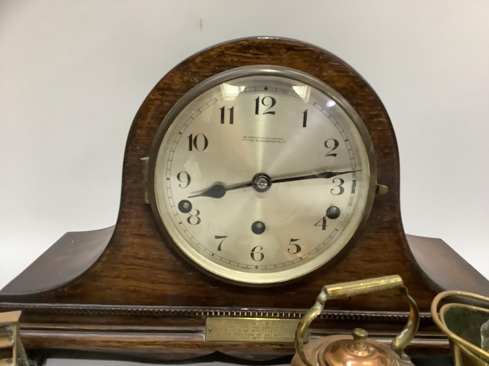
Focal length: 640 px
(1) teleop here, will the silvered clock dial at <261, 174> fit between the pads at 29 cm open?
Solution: Yes.
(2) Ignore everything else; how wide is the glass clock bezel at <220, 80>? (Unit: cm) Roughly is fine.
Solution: My estimate is 16 cm.
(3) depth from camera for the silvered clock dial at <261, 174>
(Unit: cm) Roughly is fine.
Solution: About 45 cm.
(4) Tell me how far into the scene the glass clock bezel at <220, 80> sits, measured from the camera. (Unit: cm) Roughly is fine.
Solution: It's 44 cm away.
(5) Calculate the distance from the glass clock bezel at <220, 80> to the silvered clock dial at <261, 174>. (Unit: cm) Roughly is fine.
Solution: ~7 cm
